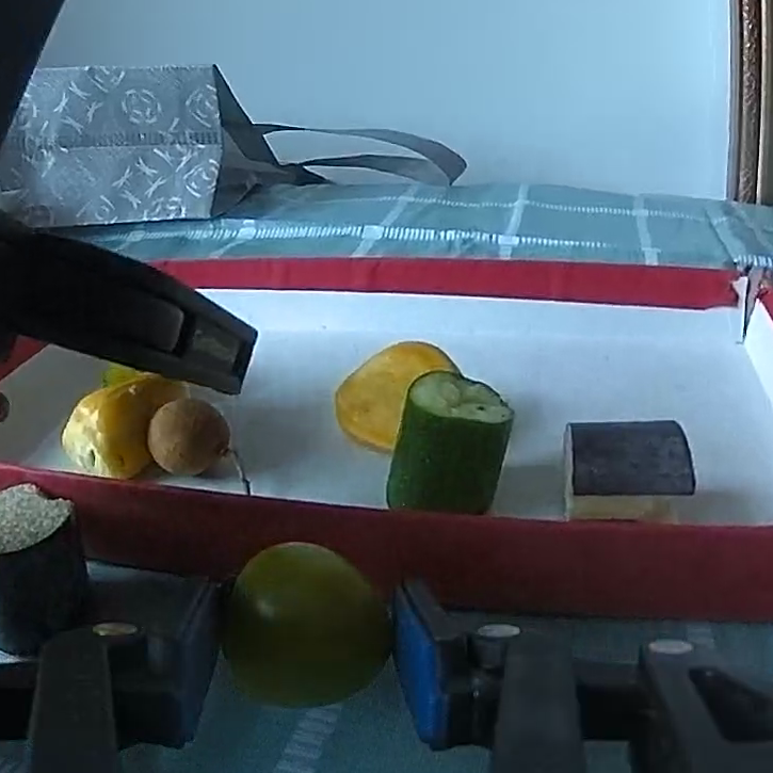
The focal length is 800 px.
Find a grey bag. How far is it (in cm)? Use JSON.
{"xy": [103, 143], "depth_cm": 57.7}
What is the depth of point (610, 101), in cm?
70.7
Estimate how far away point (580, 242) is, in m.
0.48
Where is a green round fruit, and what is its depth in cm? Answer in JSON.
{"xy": [305, 619], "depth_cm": 13.2}
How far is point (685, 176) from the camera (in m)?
0.71
